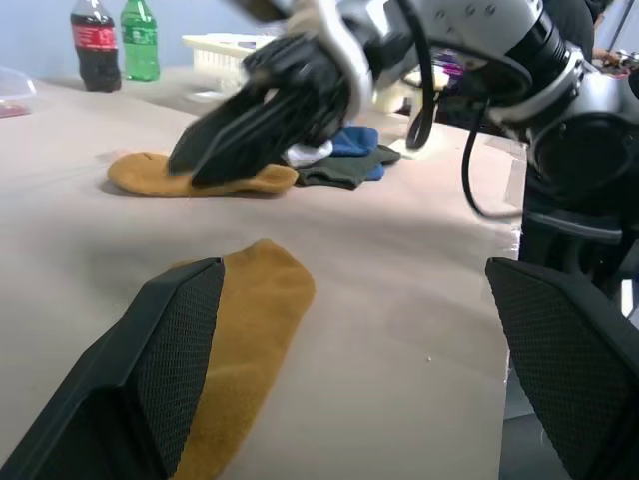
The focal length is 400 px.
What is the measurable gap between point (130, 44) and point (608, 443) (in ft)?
2.84

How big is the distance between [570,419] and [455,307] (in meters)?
0.20

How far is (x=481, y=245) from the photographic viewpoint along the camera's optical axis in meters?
0.34

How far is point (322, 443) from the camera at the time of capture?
0.561 ft

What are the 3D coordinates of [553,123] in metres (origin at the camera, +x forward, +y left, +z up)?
(0.282, -0.165, 0.086)

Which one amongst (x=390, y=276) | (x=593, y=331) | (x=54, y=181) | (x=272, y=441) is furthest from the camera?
(x=54, y=181)

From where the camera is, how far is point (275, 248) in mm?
296

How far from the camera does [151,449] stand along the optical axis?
6.2cm

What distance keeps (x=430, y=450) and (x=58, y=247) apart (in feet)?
0.88

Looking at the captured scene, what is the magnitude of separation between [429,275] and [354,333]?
92 millimetres

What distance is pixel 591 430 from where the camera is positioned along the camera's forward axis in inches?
2.53

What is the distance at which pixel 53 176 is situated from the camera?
0.37 m

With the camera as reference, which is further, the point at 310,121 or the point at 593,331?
the point at 310,121

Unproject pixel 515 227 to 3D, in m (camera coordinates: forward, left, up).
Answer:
(0.386, -0.187, 0.015)

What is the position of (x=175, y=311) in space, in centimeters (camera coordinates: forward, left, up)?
(7.2, 2.8, -1.3)

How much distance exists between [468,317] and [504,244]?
0.399 ft

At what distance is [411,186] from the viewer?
45.7 centimetres

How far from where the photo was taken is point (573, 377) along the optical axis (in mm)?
69

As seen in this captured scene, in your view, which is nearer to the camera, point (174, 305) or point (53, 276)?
point (174, 305)

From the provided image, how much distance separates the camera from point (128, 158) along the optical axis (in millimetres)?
366

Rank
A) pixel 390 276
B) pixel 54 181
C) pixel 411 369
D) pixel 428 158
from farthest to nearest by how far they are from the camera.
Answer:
pixel 428 158, pixel 54 181, pixel 390 276, pixel 411 369

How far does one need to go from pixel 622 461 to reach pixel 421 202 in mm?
369

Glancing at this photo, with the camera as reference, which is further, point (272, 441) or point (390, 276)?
point (390, 276)
